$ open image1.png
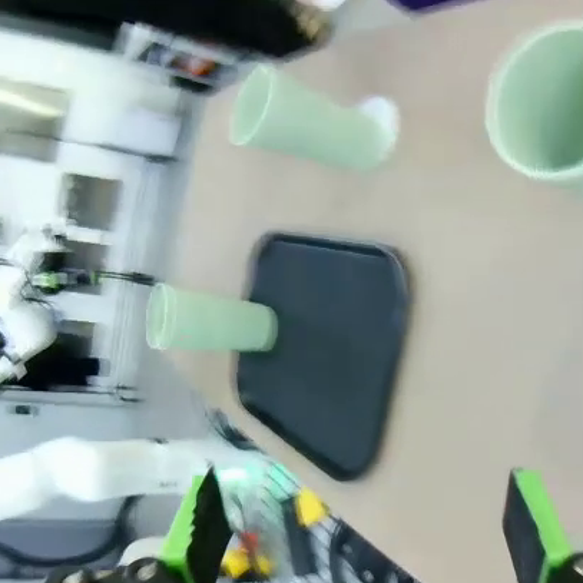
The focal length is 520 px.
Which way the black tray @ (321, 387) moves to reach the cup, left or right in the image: left.
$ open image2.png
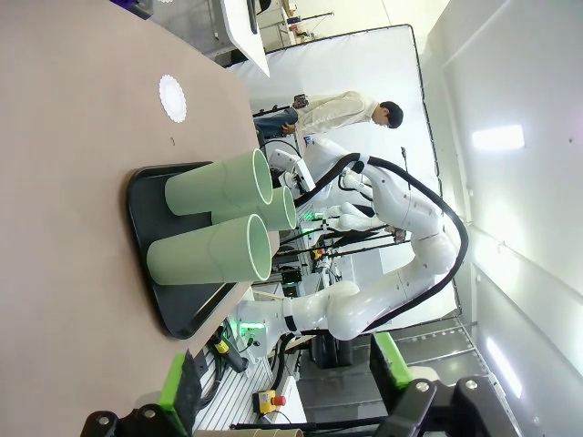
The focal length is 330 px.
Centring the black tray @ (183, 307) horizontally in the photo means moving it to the right.
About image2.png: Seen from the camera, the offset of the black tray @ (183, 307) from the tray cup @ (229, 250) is 9.6 cm to the left, 9.9 cm down and 11.2 cm forward.
